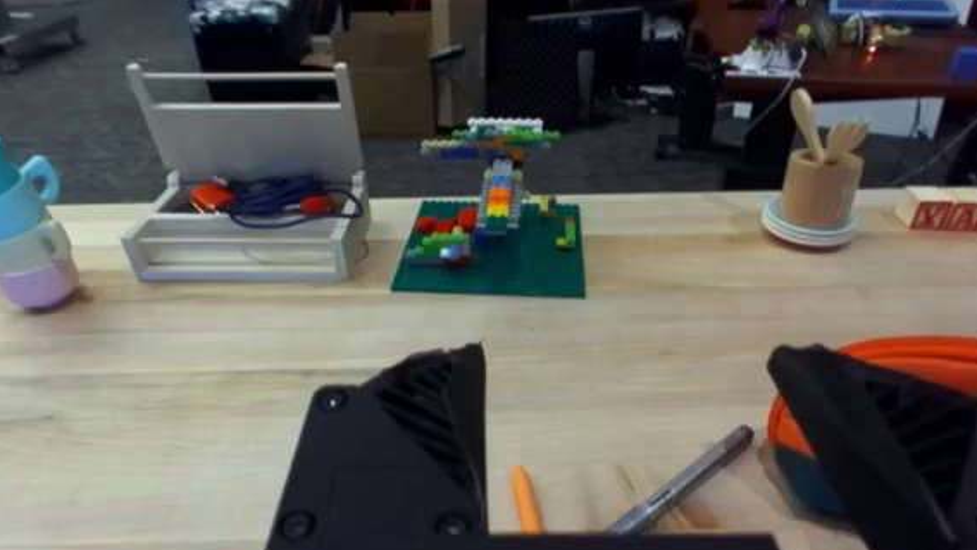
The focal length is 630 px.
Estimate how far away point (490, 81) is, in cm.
319.2
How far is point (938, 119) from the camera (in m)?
2.825
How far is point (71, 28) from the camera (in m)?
4.722
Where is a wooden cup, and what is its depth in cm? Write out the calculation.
Location: (821, 185)
Edges: (811, 229), (825, 165)
Apparent span = √((825 - 811)² + (229 - 165)²) = 66 px
Real span ≈ 5.6 cm
Distance from the camera = focal length · real span / apparent span = 630 · 5.6 / 66 = 53.5 cm
